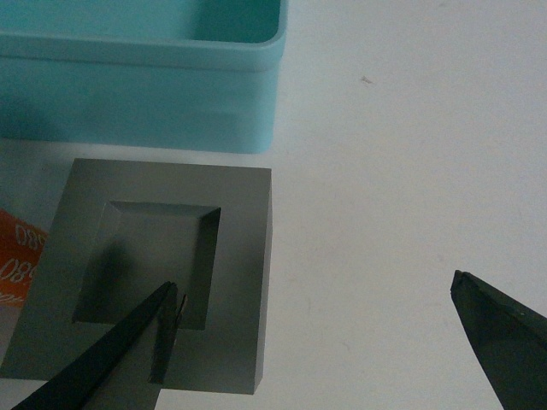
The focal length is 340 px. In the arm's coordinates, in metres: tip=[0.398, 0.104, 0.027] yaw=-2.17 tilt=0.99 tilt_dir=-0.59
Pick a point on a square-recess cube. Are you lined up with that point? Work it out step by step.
Square-recess cube: at (139, 225)
Spot straight below the gripper: (287, 333)
Offset right in the picture ≈ -0.068 m
Offset up in the picture ≈ 0.036 m
Picture right, in the arm's axes = (cos(yaw), sin(yaw)) = (cos(-2.17), sin(-2.17)) = (-0.564, -0.826)
Picture up, in the arm's axes = (-sin(yaw), cos(yaw)) = (0.826, -0.564)
Move = offset right × picture right + offset up × picture up = -0.068 × (-0.564, -0.826) + 0.036 × (0.826, -0.564) = (0.068, 0.036) m
New position = tip + move = (0.398, 0.104) + (0.068, 0.036) = (0.466, 0.140) m
Length of the move = √(0.068² + 0.036²) = 0.077 m
Lined up (within 0.02 m)? 0.077 ≥ 0.02, so no
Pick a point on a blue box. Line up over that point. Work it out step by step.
Blue box: at (143, 73)
Spot straight below the gripper: (287, 333)
Offset right in the picture ≈ -0.075 m
Offset up in the picture ≈ 0.113 m
Picture right, in the arm's axes = (cos(yaw), sin(yaw)) = (cos(-2.17), sin(-2.17)) = (-0.564, -0.826)
Picture up, in the arm's axes = (-sin(yaw), cos(yaw)) = (0.826, -0.564)
Move = offset right × picture right + offset up × picture up = -0.075 × (-0.564, -0.826) + 0.113 × (0.826, -0.564) = (0.136, -0.002) m
New position = tip + move = (0.398, 0.104) + (0.136, -0.002) = (0.534, 0.102) m
Length of the move = √(0.136² + (-0.002)²) = 0.136 m
Already lined up (within 0.02 m)? 0.136 ≥ 0.02, so no
